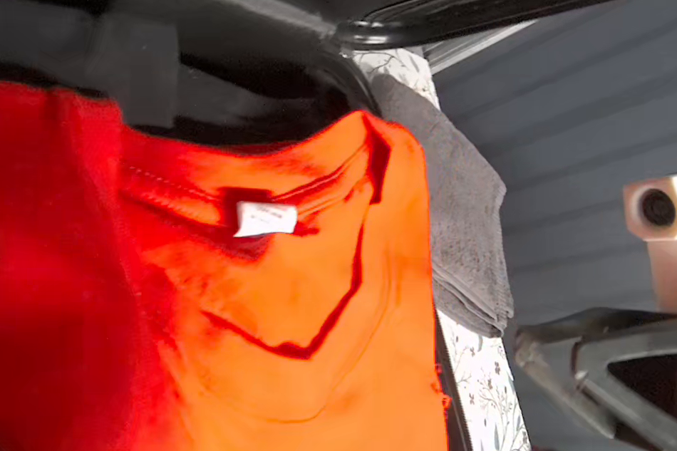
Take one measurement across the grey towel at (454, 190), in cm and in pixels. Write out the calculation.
Actual size ≈ 28.4 cm
Opposite edges: (428, 101), (497, 335)
Size in the image = √((497 - 428)² + (335 - 101)²) = 244 px
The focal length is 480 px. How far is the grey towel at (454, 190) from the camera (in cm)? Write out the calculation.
Depth = focal length × actual size / size in the image = 480 × 28.4 / 244 = 55.9 cm
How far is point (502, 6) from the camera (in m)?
0.299
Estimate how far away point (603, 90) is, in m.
0.642
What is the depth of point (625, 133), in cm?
62.5
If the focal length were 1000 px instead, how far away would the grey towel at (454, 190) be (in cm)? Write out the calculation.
Depth = focal length × actual size / size in the image = 1000 × 28.4 / 244 = 116.4 cm
